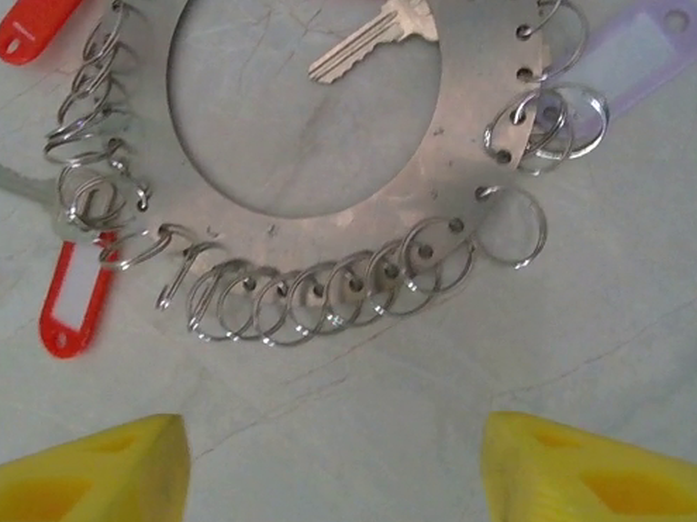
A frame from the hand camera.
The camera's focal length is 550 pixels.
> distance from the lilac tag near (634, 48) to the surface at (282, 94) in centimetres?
10.1 cm
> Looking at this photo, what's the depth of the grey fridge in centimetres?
Not found
